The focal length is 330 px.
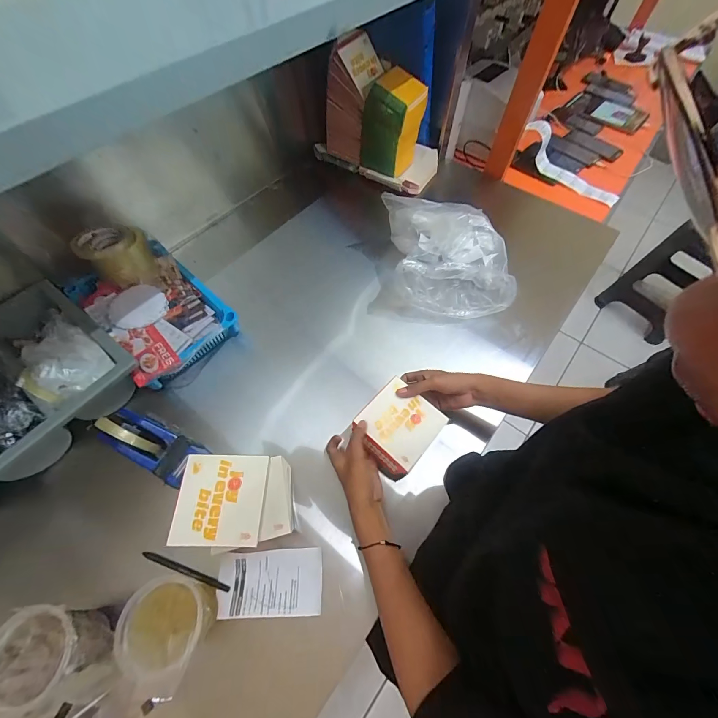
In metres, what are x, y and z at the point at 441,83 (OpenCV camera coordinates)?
(0.218, -0.724, 0.875)

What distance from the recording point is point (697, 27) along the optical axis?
5.058 feet

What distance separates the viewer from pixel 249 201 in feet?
2.78

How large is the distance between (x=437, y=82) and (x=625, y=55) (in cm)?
121.5

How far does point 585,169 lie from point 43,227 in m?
1.33

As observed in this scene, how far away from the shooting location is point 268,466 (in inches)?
17.86

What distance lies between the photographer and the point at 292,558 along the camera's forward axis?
0.48m

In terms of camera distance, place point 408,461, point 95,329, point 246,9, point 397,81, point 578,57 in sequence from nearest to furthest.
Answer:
point 408,461 < point 95,329 < point 246,9 < point 397,81 < point 578,57

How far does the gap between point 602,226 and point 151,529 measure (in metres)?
1.28

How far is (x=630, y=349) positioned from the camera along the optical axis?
1.61m

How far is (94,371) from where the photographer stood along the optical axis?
1.851 ft

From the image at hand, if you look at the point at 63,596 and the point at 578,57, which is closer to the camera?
the point at 63,596

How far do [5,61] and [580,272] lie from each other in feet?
3.81

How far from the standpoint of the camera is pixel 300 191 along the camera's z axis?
92.0cm

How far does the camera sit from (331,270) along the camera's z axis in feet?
2.79

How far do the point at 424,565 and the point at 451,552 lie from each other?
0.04 metres

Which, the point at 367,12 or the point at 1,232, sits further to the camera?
the point at 1,232

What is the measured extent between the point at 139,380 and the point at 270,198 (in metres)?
0.59

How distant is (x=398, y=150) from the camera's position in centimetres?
84.8

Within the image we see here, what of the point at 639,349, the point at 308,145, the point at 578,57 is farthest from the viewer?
the point at 639,349

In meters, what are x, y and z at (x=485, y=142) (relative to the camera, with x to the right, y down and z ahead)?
(0.388, -0.660, 1.017)

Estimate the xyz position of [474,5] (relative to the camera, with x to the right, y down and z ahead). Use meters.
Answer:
(0.254, -0.780, 0.733)

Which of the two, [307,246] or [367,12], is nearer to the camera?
[367,12]
